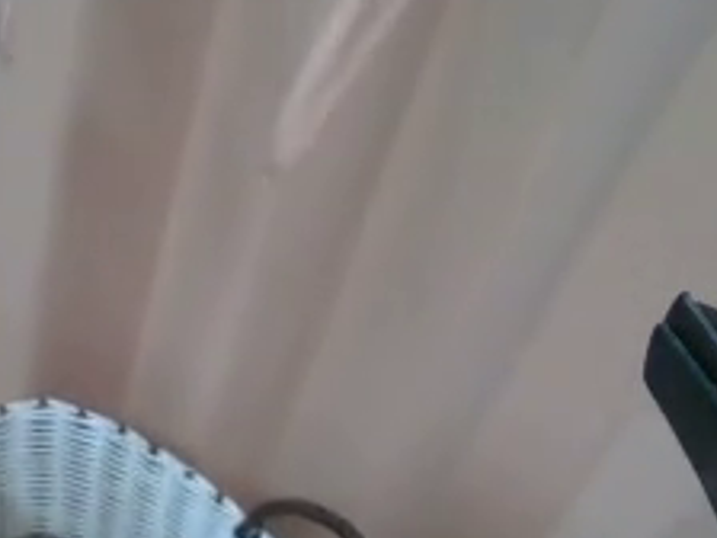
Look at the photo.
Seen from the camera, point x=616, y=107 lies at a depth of 0.857 m.
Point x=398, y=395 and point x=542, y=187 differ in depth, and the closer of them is point x=542, y=187.
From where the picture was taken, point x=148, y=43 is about 0.799 m away.
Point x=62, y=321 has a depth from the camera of 0.982 m.
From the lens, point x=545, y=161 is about 0.889 m away.
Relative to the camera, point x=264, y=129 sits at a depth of 0.855 m.
